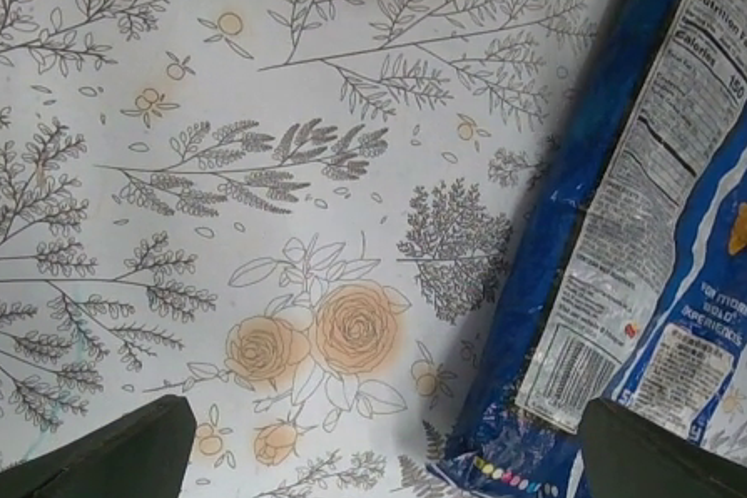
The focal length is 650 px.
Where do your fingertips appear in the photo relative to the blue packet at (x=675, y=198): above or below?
Below
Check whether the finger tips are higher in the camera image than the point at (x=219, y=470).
Yes
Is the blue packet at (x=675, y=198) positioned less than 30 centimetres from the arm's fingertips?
Yes
